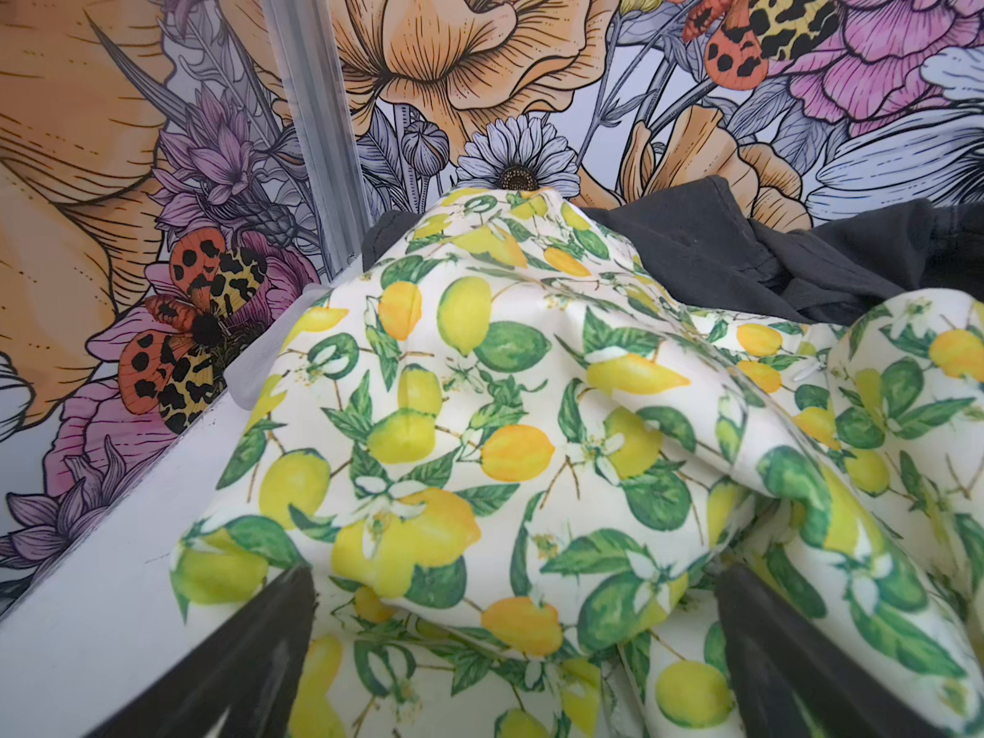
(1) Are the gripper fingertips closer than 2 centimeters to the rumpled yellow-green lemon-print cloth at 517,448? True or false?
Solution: false
